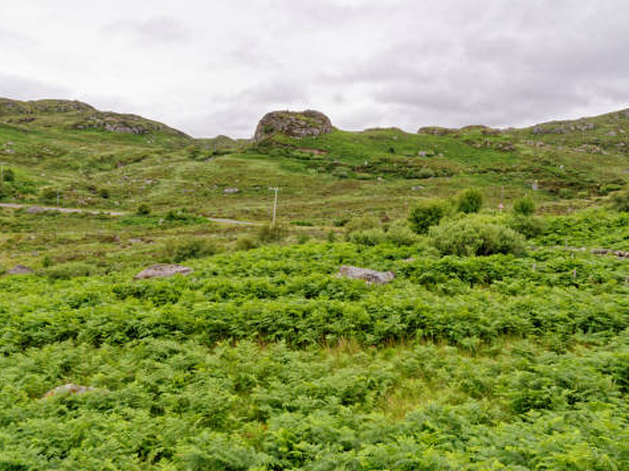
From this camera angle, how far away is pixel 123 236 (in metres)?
54.7

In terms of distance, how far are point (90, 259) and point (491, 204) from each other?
6911cm

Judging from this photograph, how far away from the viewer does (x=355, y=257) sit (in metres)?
17.9

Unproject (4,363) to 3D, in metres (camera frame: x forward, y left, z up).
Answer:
(8.73, 7.11, -2.94)

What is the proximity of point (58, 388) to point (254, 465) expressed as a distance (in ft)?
15.4

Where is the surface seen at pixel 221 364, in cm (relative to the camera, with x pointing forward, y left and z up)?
(820, 206, -290)

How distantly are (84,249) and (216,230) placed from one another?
17.0m

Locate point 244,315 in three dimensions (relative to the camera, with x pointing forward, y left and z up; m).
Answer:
(10.68, 2.03, -2.36)

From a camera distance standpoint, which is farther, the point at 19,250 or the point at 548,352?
the point at 19,250

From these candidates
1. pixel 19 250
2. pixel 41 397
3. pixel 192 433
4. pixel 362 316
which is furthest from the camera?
pixel 19 250

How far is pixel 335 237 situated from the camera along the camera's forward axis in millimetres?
29170

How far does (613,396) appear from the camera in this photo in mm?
5594

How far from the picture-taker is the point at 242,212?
75.8 m

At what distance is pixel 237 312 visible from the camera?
35.4ft

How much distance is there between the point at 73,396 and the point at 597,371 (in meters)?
9.80

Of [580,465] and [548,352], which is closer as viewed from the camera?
[580,465]

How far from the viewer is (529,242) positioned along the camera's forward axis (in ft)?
64.0

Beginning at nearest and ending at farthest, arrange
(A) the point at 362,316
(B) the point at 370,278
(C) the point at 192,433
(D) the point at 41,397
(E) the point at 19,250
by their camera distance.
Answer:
1. (C) the point at 192,433
2. (D) the point at 41,397
3. (A) the point at 362,316
4. (B) the point at 370,278
5. (E) the point at 19,250

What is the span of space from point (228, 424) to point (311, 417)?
5.43ft

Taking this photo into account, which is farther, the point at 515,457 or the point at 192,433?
the point at 192,433

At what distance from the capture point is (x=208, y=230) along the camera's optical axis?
185 feet

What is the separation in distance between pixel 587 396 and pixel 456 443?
273 cm

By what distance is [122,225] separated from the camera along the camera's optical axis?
6440cm
